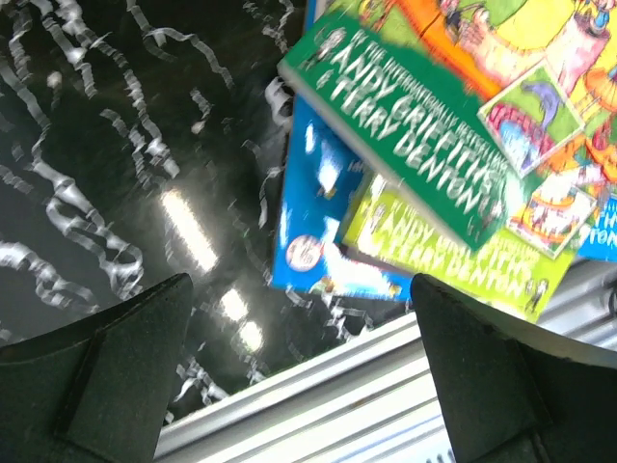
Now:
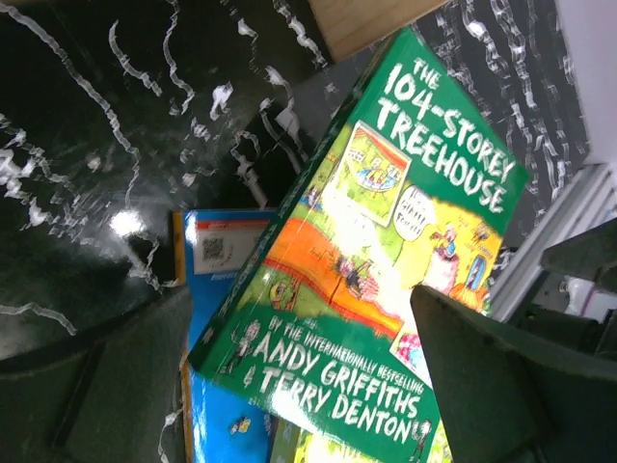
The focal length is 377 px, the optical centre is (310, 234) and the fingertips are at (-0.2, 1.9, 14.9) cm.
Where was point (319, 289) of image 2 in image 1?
[411, 18]
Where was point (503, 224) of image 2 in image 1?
out of view
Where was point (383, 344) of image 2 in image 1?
[470, 102]
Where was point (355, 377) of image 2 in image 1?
[428, 123]
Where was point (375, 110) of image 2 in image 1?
out of view
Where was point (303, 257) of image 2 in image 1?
out of view
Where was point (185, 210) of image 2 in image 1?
out of view
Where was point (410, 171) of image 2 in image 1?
out of view
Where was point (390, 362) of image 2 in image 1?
[475, 123]
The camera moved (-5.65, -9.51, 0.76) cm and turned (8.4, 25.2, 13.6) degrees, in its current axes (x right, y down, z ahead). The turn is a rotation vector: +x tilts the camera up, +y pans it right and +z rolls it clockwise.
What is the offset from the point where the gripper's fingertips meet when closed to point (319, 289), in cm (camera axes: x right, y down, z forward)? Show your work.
Match in image 1: (411, 18)
Lens distortion: small
Corrected for the turn = (411, 18) rotated by (-8.4, -25.2, -13.6) degrees = (198, 88)
Shift in y = 88 - 289 = -201 px
Pixels from centre = 88 - 234 = -146 px
Depth = (focal length * move down - pixels from centre * move ahead) / shift = (377 * (-9.51) - (-146) * 0.76) / (-201) = (-3585.27 - (-110.96)) / (-201) = -3474.31 / (-201) = 17.3 cm
Right of the camera = (x - centre x) * depth / focal length = (319 - 310) * 17.3 / 377 = 0.4 cm
Down from the camera = (y - centre y) * depth / focal length = (289 - 234) * 17.3 / 377 = 2.5 cm
From the fingertips = (right, down, depth) - fingertips = (0.4, 2.5, 17.3) - (-0.2, 1.9, 14.9) = (0.6, 0.6, 2.4) cm
Between the fingers? no
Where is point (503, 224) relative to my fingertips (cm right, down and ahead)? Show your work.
Match in image 1: out of view, so can't triangulate
Depth by eye: about 23.5 cm
Right of the camera: about 12.2 cm
Down from the camera: about -0.7 cm
From the fingertips = (right, down, depth) - fingertips = (12.2, -0.7, 23.5) - (-0.2, 1.9, 14.9) = (12.4, -2.6, 8.6) cm
Between the fingers? no
